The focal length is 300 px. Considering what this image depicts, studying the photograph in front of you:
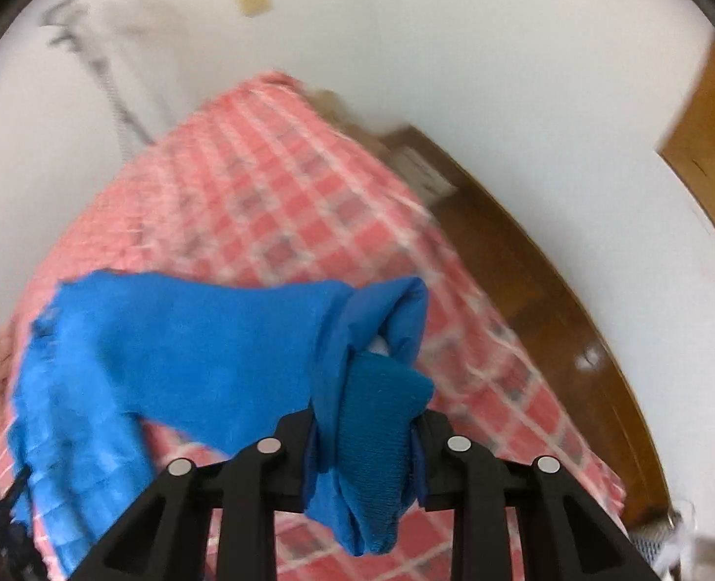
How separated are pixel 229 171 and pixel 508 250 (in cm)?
99.9

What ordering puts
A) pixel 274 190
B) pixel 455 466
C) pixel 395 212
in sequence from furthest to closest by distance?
pixel 274 190, pixel 395 212, pixel 455 466

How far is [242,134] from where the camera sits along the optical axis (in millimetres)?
449

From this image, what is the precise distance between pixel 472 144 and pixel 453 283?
81.3 cm

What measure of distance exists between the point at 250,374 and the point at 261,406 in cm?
2.5

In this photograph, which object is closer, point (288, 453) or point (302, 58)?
point (288, 453)

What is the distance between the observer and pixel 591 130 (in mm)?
466

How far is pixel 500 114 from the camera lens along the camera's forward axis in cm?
67.7

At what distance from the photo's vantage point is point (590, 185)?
1.856ft

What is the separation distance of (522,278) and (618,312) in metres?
0.394

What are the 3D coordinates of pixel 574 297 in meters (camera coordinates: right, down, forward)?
(0.812, 0.013, 0.918)

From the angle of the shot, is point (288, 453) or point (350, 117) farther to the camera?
point (350, 117)

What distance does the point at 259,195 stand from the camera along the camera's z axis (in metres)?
0.370

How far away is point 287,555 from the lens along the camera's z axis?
0.196 metres

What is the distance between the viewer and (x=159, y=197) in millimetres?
425

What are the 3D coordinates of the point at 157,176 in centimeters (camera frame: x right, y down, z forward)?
(-38.4, -22.7, 45.9)

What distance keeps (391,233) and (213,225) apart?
234 mm

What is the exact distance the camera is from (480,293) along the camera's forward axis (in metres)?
0.274

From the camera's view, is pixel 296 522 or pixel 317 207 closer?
pixel 296 522

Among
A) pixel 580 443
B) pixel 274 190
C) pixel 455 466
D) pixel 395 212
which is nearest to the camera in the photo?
pixel 455 466

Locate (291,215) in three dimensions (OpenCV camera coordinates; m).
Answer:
(-0.078, -0.089, 0.345)

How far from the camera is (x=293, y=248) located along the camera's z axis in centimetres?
32.5

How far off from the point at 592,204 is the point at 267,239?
79.2 cm
